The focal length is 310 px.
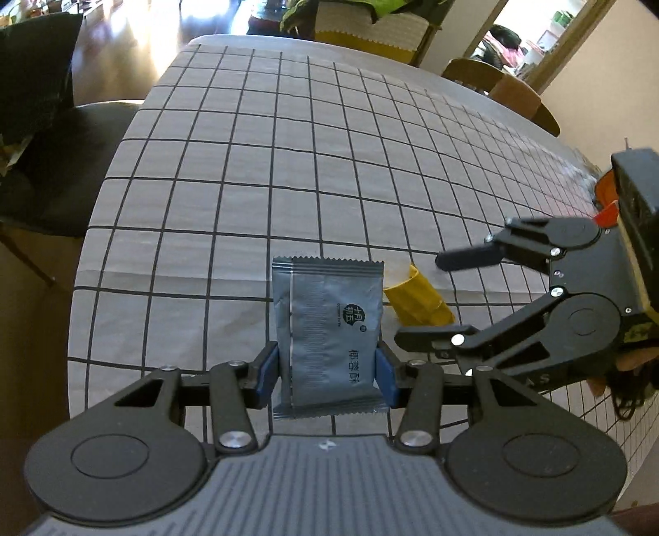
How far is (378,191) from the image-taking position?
0.893ft

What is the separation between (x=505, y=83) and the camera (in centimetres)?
61.9

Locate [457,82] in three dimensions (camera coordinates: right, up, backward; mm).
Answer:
(333, 489, -623)

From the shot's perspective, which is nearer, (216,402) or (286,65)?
(216,402)

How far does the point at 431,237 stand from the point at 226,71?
30.0 centimetres

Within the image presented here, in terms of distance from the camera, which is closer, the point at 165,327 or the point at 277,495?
the point at 277,495

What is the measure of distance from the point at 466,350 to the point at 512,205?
29.1 cm

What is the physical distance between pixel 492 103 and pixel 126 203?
2.159 feet

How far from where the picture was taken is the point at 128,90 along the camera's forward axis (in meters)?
1.327

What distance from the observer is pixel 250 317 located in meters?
0.190

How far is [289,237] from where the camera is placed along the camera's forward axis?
0.224m

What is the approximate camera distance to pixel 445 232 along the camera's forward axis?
0.276 meters

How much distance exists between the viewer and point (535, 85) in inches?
75.71

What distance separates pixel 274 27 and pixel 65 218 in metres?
2.091

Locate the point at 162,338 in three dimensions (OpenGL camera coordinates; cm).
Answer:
(-10.0, -3.9, -16.7)

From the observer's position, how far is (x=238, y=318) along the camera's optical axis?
0.616ft

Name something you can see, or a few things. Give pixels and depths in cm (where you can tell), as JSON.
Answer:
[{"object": "grey-blue snack packet", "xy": [330, 325], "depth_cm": 14.5}, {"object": "grey cloth", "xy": [288, 165], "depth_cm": 25.4}, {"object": "yellow packet", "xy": [425, 309], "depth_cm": 20.5}, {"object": "dark chair", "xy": [61, 144]}]

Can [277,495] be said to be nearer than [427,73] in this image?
Yes
